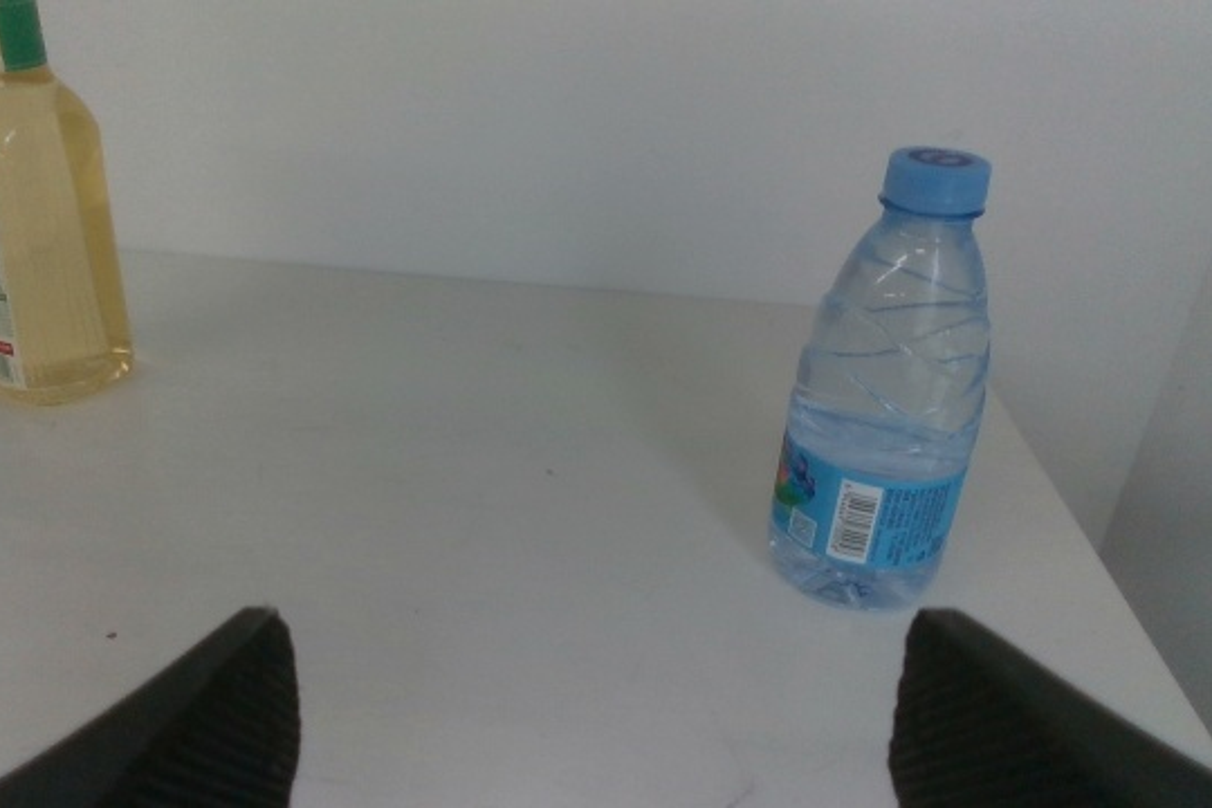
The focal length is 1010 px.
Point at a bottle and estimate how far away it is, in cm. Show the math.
Pixel: (887, 400)
Edge pixels: (839, 605), (946, 149)
Apparent span = √((946 - 839)² + (605 - 149)²) = 468 px
Physical span ≈ 16.8 cm
Distance from the camera = focal length · physical span / apparent span = 1010 · 16.8 / 468 = 36.3 cm
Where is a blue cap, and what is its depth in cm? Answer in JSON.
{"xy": [937, 178], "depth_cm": 31.6}
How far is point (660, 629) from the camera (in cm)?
37.3
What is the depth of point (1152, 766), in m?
0.081
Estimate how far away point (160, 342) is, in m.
0.542
